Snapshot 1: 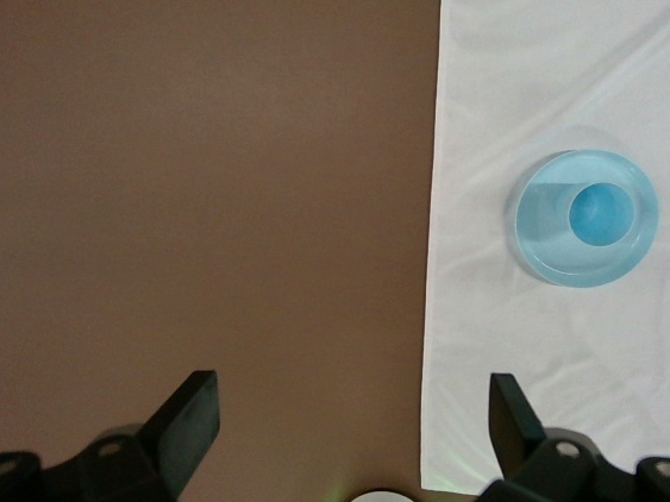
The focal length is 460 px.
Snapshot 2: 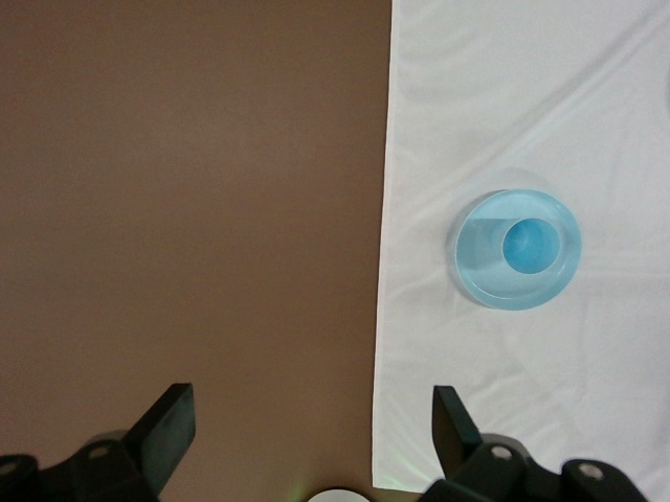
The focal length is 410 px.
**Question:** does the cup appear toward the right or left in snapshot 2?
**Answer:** right

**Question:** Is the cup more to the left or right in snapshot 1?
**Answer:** right

